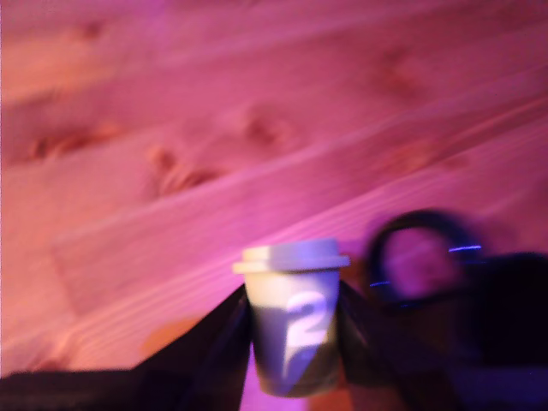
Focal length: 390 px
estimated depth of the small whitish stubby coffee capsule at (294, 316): 0.10 metres
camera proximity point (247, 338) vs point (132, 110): Point (247, 338)
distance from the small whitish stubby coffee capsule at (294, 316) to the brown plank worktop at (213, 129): 0.18 metres
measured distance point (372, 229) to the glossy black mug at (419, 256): 0.04 metres
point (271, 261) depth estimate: 0.10 metres
